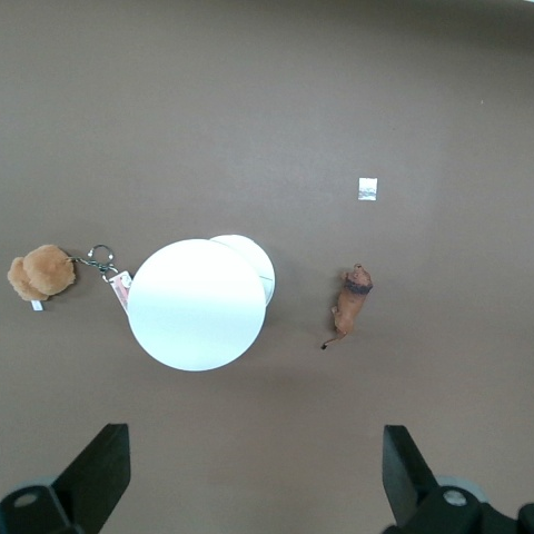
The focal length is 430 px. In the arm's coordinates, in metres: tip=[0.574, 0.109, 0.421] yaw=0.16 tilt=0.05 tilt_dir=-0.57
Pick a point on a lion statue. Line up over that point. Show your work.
Lion statue: pixel (349, 306)
Where the gripper would land: (263, 311)
Offset right in the image: about 0.108 m
Offset up in the image: about -0.032 m
Image right, in the arm's axes = (cos(yaw), sin(yaw)) = (cos(0.16), sin(0.16)) = (0.987, 0.159)
Image up, in the arm's axes = (-sin(yaw), cos(yaw)) = (-0.159, 0.987)
Move = offset right * image right + offset up * image up = 0.108 * (0.987, 0.159) + (-0.032) * (-0.159, 0.987) = (0.112, -0.014) m
Target = tip + move = (0.574, 0.109) + (0.112, -0.014) = (0.686, 0.095) m
Distance to move = sqrt(0.112^2 + (-0.014)^2) = 0.113 m
Already lined up (within 0.02 m)? 0.113 >= 0.02, so no
